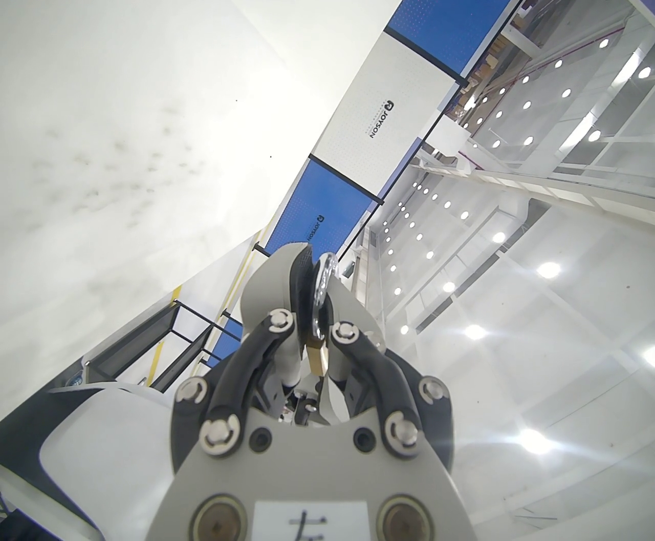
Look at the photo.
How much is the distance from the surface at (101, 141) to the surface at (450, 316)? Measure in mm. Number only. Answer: 9782
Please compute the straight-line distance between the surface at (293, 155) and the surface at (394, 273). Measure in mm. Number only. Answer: 11239
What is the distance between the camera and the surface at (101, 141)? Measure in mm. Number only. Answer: 119
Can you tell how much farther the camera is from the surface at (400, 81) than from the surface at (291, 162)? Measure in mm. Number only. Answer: 1932
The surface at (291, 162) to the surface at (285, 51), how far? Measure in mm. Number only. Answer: 271
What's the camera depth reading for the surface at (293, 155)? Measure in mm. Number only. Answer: 469
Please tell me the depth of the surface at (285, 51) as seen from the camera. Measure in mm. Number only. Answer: 219
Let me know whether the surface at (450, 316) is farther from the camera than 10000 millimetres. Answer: nope
